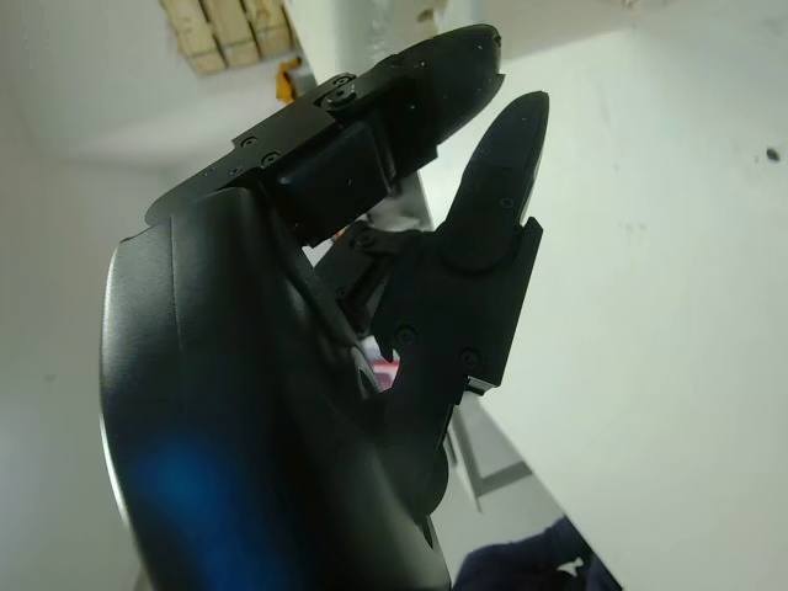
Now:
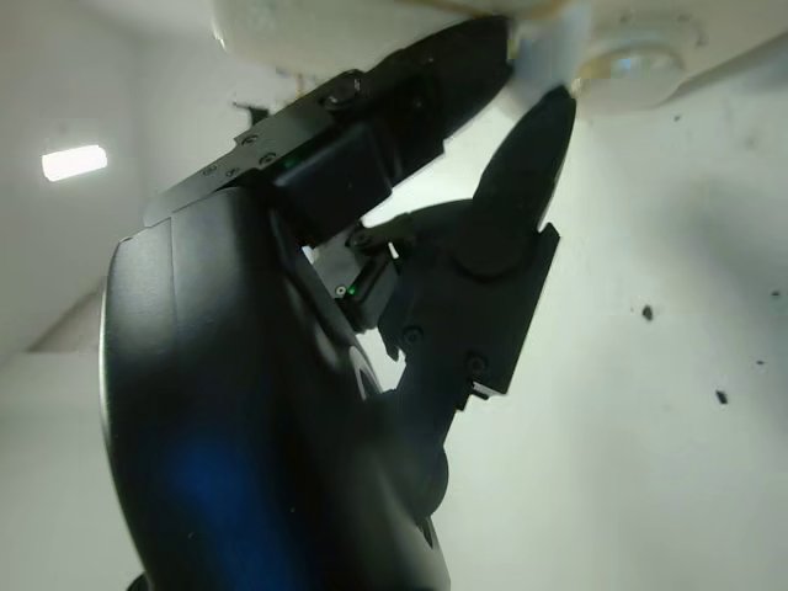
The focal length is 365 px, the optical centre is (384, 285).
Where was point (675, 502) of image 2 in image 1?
out of view
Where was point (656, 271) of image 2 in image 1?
out of view
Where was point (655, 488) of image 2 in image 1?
out of view
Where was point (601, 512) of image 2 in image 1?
out of view
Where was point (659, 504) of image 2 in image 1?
out of view
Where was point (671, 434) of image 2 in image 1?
out of view
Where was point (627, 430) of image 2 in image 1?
out of view
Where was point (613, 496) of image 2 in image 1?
out of view
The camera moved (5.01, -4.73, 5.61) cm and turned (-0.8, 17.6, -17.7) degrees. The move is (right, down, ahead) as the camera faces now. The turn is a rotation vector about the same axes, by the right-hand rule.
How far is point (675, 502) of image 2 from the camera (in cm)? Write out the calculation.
Match in image 1: out of view, so can't triangulate
Estimated depth ≈ 12.5 cm
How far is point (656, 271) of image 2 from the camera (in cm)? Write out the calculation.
Match in image 1: out of view, so can't triangulate
Estimated depth ≈ 12.9 cm
